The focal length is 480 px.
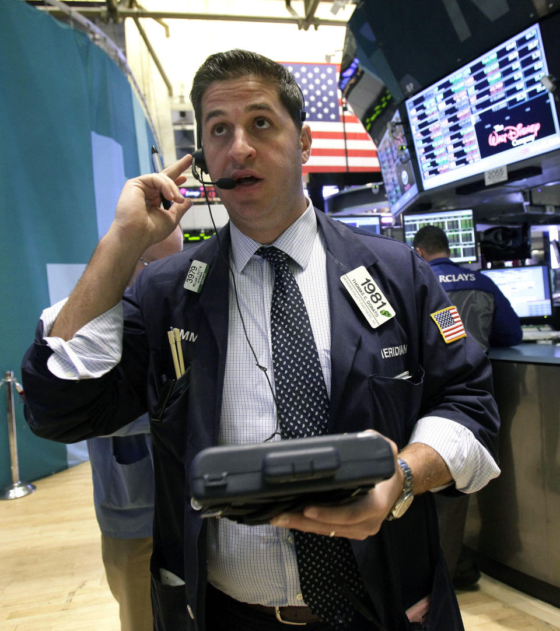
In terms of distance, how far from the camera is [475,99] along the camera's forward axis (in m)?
2.85

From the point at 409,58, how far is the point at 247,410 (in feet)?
10.1

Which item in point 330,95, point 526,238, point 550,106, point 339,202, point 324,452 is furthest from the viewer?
point 330,95

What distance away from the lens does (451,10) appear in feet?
8.85

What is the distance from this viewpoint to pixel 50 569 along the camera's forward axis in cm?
288

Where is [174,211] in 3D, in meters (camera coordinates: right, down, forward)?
(-0.26, -0.26, 1.19)

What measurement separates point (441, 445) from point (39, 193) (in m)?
4.28

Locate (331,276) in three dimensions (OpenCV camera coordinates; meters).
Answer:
(0.12, -0.09, 1.08)

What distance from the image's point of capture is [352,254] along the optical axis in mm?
1125

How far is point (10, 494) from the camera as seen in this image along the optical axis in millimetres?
3848

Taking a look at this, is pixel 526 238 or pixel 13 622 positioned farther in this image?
pixel 526 238

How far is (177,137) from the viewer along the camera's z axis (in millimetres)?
8352

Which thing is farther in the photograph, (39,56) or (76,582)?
(39,56)

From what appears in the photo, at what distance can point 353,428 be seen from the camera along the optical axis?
94 centimetres

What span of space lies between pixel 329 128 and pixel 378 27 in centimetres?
365

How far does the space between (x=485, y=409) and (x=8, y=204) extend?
13.6ft

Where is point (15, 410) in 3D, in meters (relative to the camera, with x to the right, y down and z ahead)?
(-2.23, 0.80, 4.04)

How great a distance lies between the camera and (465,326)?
282 cm

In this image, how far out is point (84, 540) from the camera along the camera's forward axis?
321cm

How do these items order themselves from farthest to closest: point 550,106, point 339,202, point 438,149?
point 339,202 → point 438,149 → point 550,106

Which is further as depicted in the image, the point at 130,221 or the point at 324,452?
the point at 130,221

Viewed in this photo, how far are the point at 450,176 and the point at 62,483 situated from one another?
396 cm

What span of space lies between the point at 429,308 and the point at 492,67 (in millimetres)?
2257
